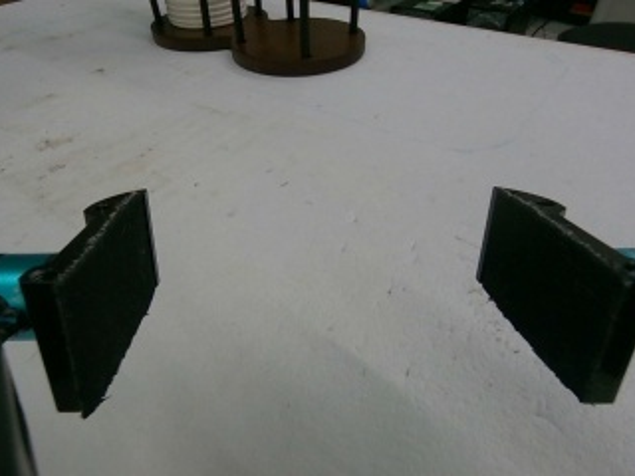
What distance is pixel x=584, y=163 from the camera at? around 0.227 metres
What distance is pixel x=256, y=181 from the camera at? around 0.215 metres
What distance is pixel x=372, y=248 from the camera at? around 0.180 metres
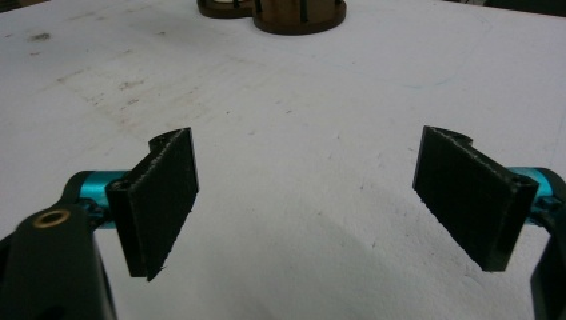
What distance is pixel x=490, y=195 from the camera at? around 0.072 metres
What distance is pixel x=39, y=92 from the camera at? around 0.253 metres
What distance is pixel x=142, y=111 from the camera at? around 0.221 metres
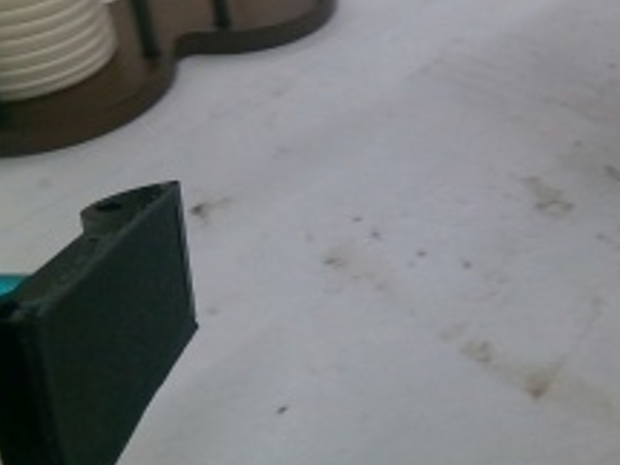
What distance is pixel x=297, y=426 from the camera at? around 0.151 metres
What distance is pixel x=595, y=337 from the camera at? around 0.161 metres
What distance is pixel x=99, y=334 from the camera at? around 0.078 metres
